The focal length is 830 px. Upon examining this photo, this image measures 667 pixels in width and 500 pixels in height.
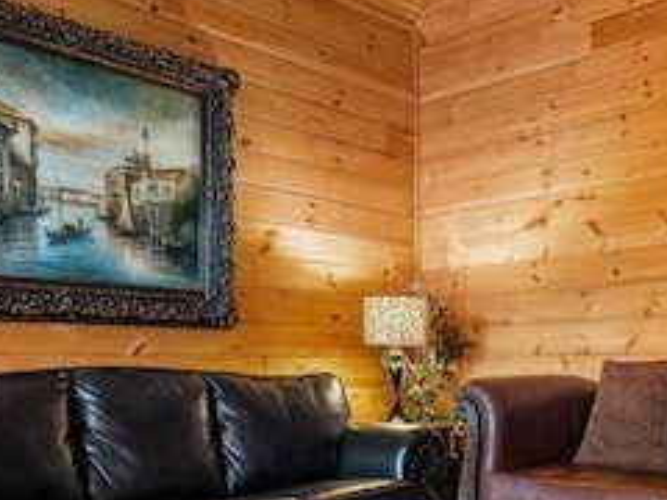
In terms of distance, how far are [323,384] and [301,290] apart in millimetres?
717

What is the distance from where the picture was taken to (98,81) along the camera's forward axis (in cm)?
376

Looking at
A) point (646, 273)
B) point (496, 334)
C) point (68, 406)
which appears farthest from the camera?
point (496, 334)

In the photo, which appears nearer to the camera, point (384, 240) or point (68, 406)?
point (68, 406)

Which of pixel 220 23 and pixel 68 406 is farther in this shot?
pixel 220 23

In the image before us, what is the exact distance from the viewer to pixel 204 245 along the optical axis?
3959 mm

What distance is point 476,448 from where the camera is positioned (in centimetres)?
308

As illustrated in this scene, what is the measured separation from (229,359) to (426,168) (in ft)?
5.44

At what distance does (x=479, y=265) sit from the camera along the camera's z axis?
4.49m

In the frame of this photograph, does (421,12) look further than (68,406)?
Yes

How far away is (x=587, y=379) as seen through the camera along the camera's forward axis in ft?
11.9

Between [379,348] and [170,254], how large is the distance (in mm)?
1266

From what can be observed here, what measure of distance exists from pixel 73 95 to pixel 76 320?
2.95 ft

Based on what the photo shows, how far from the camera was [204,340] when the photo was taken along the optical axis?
3.92 metres

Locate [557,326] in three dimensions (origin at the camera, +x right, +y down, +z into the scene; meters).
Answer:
(1.14, 0.38, 4.06)

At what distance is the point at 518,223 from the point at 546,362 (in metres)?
0.76

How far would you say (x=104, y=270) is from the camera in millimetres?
3689

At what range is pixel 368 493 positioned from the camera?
3.07 metres

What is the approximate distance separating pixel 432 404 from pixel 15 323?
1.94 meters

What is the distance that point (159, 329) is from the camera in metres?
3.80

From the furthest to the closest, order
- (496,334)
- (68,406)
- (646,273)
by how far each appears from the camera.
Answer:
1. (496,334)
2. (646,273)
3. (68,406)

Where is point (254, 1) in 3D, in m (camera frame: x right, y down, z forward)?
(-0.33, -1.17, 4.31)

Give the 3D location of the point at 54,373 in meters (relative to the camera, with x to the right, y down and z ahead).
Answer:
(-0.96, 0.46, 3.19)
